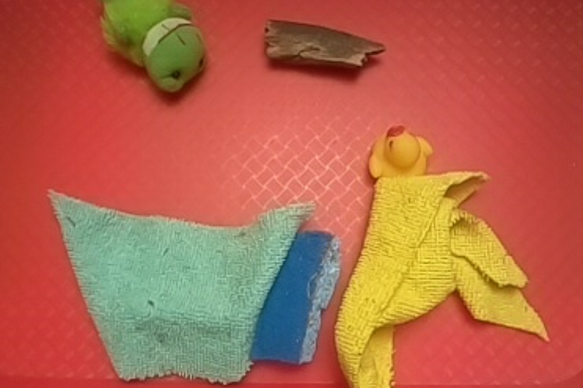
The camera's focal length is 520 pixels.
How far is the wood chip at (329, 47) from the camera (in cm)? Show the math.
Physical size ~ 6.4 cm
Endpoints: (265, 39), (379, 54)
Size in pixels = sqrt((379 - 265)**2 + (54 - 39)**2) = 115 px
Depth = focal length * physical size / size in pixels = 520 * 6.4 / 115 = 28.9 cm
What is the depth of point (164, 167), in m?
0.29
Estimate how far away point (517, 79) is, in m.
0.29
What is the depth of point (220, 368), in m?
0.27
